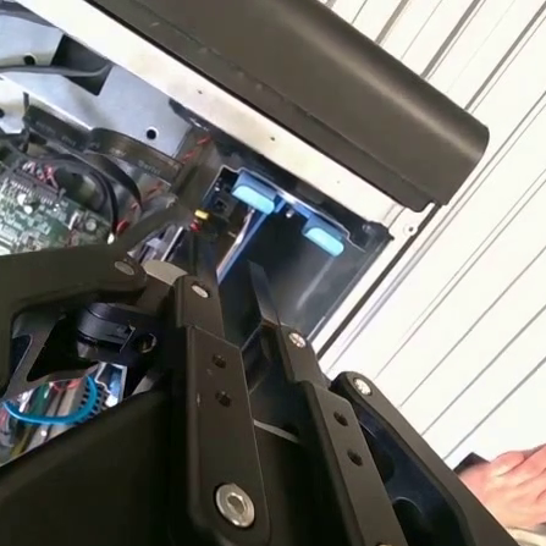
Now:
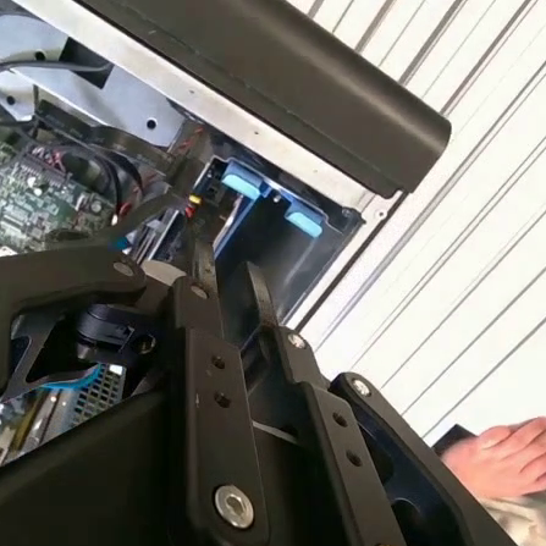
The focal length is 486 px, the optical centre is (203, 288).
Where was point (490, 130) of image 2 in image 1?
[506, 141]
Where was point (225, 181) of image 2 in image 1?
[235, 193]
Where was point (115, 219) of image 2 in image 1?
[111, 237]
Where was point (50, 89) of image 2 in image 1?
[41, 97]
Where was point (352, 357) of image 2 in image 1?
hidden
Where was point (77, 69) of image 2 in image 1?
[70, 74]
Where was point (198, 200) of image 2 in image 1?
[205, 215]
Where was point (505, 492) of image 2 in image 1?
[520, 521]
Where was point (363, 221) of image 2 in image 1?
[390, 237]
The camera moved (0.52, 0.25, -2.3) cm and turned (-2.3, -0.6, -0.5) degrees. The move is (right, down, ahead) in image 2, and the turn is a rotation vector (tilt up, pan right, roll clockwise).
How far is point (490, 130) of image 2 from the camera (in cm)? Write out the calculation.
In image 1: (506, 141)
Lens distortion: small
Corrected for the turn = (506, 141) rotated by (2.3, 0.6, 0.5) degrees = (519, 121)
Shift in x = 519 − 490 = 29 px
Pixels from centre = 519 − 203 = 316 px
Depth = (focal length × move right − pixels from centre × move ahead) ÷ shift = (486 × 0.52 − 316 × (-2.3)) ÷ 29 = (252.72 − (-726.8)) ÷ 29 = 979.52 ÷ 29 = 33.8 cm
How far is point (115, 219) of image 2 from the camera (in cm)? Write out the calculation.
In image 1: (111, 237)
Lens distortion: small
Corrected for the turn = (111, 237) rotated by (2.3, 0.6, 0.5) degrees = (116, 217)
Shift in y = 217 − 219 = -2 px, too small to triangulate
Depth by eye ≈ 34.6 cm
